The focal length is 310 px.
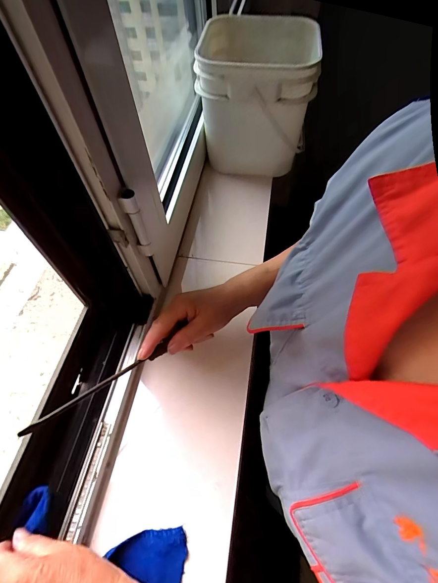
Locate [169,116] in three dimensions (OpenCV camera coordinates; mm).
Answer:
(-94, -334, 595)

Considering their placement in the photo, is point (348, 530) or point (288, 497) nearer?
point (348, 530)

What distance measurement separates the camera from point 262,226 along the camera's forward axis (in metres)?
0.899

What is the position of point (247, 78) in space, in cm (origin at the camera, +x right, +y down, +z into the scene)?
(4.3, -32.6, 47.8)

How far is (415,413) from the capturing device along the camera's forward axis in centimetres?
18.1

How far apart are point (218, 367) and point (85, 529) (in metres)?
0.228

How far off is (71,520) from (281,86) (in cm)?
62.7

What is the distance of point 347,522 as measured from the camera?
0.661ft

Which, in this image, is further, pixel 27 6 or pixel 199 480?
pixel 199 480

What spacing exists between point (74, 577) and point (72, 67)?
1.304 feet

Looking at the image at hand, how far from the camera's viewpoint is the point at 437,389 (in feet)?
0.573

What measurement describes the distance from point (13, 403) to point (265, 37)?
0.741 m

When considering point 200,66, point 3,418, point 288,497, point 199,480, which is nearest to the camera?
point 288,497

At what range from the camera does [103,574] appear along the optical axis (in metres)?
0.259

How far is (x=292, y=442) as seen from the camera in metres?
0.290

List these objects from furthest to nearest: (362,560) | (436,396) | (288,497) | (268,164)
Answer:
(268,164), (288,497), (362,560), (436,396)

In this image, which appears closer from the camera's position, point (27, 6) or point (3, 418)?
point (27, 6)

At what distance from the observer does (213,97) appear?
1.680 ft

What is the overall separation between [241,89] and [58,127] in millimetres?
342

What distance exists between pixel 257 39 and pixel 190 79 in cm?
14.1

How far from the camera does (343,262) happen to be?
26.6 centimetres

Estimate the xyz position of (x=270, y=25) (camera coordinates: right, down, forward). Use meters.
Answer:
(0.095, -0.495, 0.582)

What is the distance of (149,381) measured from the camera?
1.390ft
